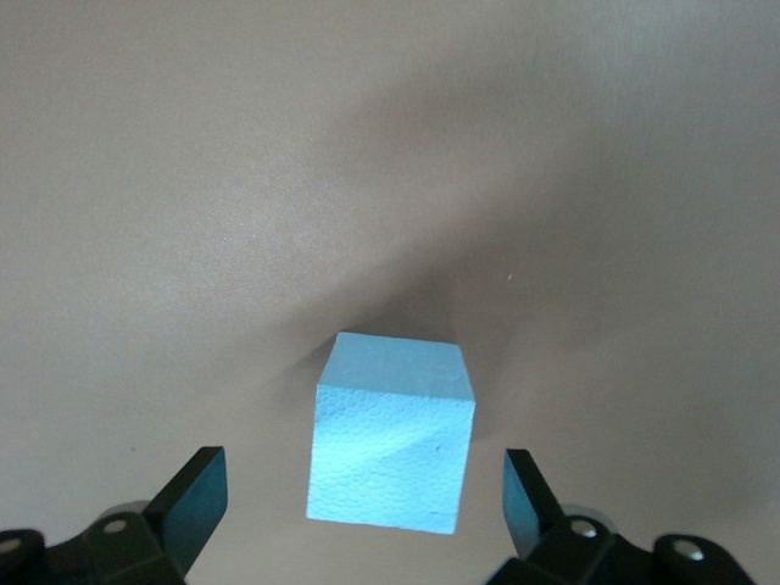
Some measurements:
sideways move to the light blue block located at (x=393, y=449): Right: 10 mm
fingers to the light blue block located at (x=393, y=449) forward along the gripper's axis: 16 mm
